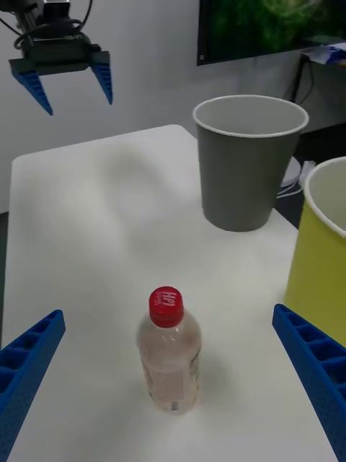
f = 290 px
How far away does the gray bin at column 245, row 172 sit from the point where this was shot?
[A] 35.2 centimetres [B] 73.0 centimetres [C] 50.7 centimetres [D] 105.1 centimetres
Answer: C
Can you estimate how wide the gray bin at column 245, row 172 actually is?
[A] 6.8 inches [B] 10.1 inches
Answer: A
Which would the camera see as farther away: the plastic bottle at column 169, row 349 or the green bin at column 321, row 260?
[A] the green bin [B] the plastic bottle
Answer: A
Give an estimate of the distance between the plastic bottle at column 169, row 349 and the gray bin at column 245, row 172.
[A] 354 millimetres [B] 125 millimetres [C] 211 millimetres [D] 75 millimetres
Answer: A
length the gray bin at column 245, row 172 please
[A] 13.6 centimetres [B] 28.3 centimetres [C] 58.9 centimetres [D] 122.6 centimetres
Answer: B
